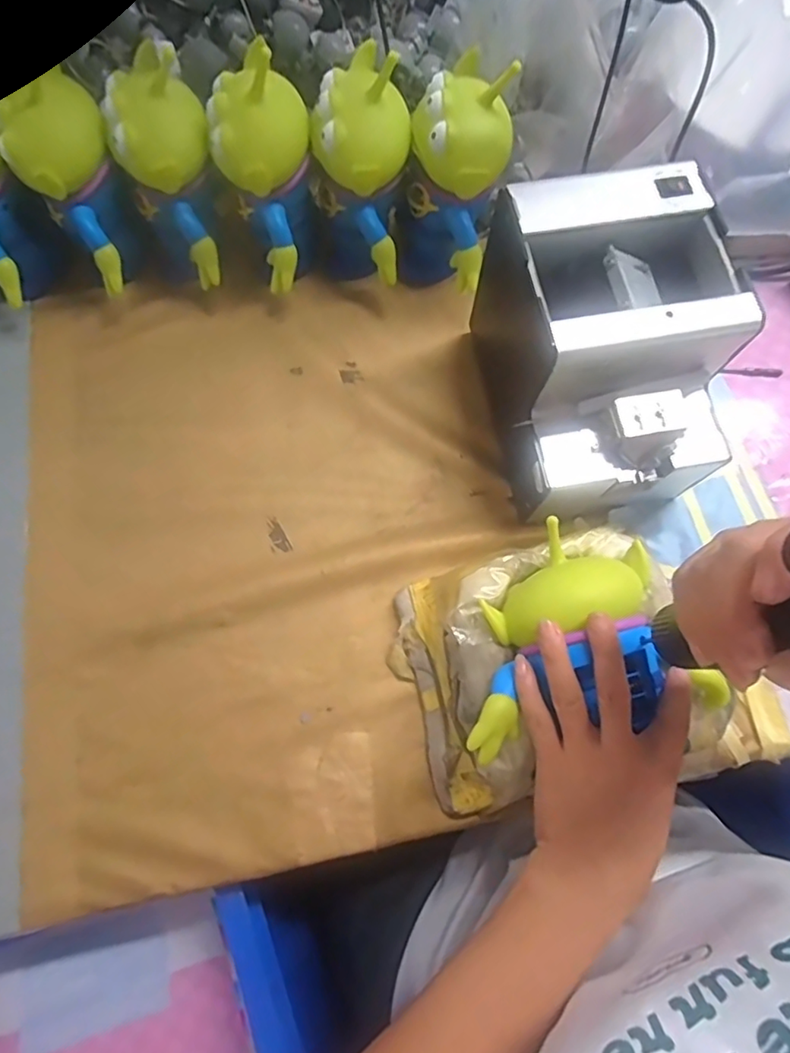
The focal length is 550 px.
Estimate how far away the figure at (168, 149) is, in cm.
44.4
